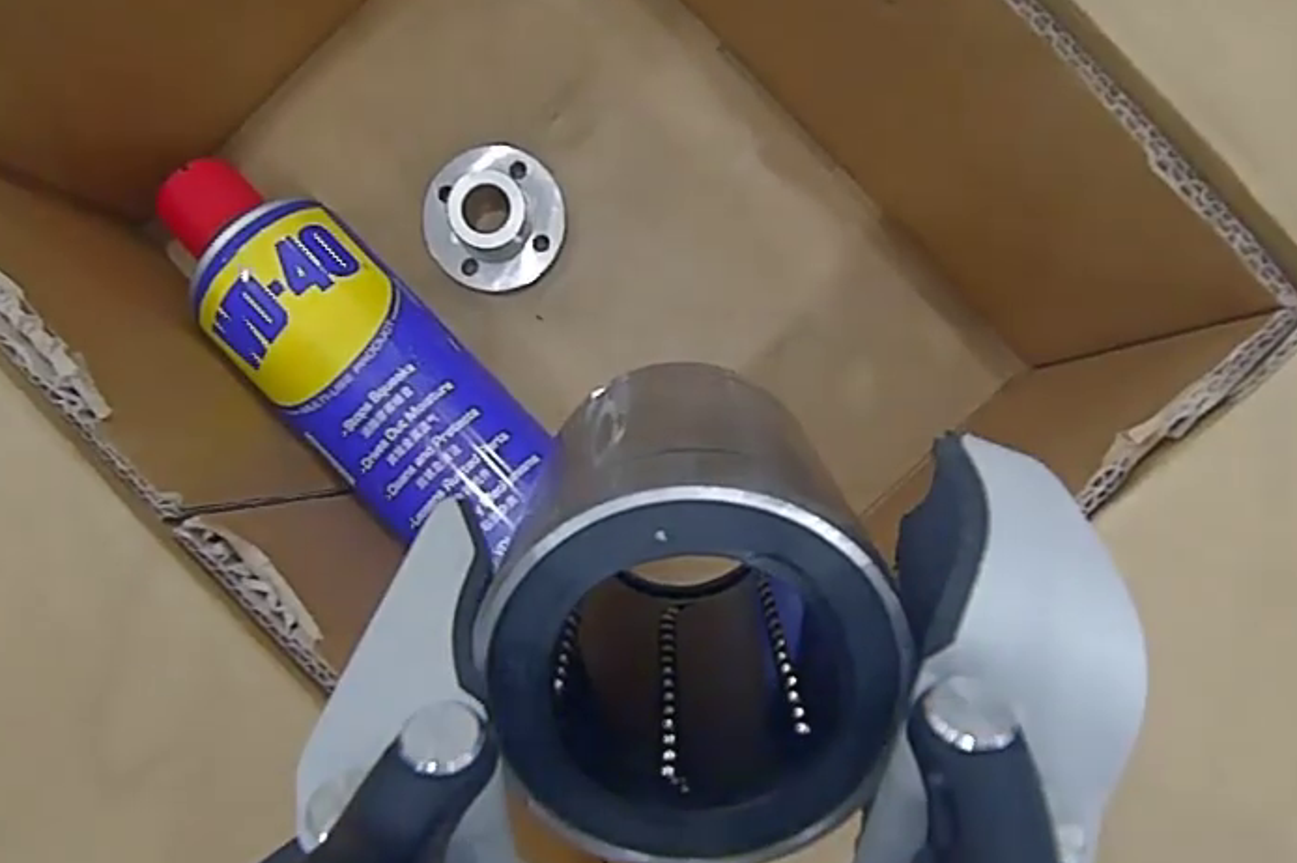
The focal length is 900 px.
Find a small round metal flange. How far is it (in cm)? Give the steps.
Location: (490, 215)
Opposite edges: (494, 144), (494, 292)
Size in the image = 292 - 144 = 148 px
Actual size ≈ 5.8 cm
Distance from the camera = focal length × actual size / size in the image = 900 × 5.8 / 148 = 35.3 cm
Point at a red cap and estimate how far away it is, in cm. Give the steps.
Location: (208, 195)
Opposite edges: (170, 228), (238, 170)
Size in the image = √((238 - 170)² + (228 - 170)²) = 89 px
Actual size ≈ 3.2 cm
Distance from the camera = focal length × actual size / size in the image = 900 × 3.2 / 89 = 32.4 cm
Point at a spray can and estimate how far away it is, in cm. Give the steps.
Location: (298, 303)
Opposite edges: (281, 418), (412, 292)
Size in the image = √((412 - 281)² + (418 - 292)²) = 182 px
Actual size ≈ 6.3 cm
Distance from the camera = focal length × actual size / size in the image = 900 × 6.3 / 182 = 31.2 cm
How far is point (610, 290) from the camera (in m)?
0.358
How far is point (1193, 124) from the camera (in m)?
0.190
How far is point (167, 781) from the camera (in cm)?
21.1
